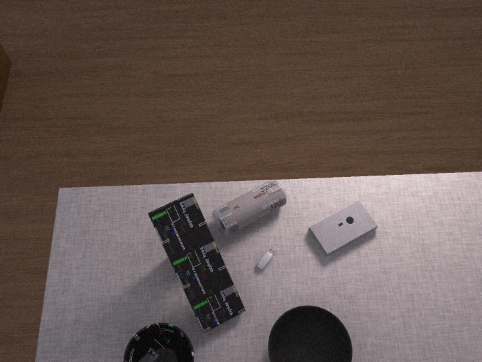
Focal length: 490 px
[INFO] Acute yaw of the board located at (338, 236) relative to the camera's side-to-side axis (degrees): 29°
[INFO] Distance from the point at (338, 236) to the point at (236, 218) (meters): 0.19 meters
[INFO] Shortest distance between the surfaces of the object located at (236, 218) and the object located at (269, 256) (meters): 0.06 meters
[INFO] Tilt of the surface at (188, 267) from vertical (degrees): 57°
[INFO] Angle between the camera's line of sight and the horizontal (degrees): 62°
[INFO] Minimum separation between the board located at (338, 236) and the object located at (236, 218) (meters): 0.06 meters
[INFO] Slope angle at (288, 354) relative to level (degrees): 0°
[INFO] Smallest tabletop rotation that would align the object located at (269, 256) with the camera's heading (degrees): 37°
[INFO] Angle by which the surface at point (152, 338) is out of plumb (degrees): 37°
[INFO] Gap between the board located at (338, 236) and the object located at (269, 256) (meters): 0.07 meters
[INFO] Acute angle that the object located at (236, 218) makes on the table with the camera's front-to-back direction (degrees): 59°
